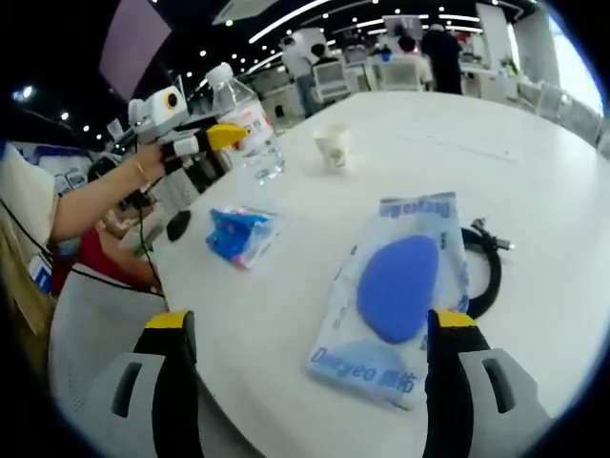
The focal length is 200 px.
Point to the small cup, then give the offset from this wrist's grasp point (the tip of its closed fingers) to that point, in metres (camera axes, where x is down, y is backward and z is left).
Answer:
(333, 149), offset (-0.188, -0.207, -0.030)

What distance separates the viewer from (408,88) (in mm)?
1734

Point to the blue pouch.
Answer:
[399, 295]

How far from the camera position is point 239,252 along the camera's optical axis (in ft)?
0.93

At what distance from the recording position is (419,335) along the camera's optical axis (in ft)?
0.41

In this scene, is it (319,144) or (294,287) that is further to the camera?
(319,144)

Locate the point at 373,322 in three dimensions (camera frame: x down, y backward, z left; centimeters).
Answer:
(8.4, -15.6, -5.6)

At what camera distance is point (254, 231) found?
0.27 meters

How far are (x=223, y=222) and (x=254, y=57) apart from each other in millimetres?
5358

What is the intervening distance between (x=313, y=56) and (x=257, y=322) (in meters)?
3.68

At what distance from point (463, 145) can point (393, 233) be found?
312 millimetres

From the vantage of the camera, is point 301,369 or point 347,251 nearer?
point 301,369

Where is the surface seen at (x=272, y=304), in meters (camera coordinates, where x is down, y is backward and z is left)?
(0.093, -0.220, 0.043)

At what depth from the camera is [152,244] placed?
45.8cm

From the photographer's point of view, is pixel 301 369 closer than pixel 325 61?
Yes

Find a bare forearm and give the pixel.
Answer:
[95, 206]

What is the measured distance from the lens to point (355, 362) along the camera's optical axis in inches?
5.19

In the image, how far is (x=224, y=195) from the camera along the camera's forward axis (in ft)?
1.59

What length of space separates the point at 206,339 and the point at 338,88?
2.98 meters

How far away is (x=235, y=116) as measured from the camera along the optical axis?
0.650 feet
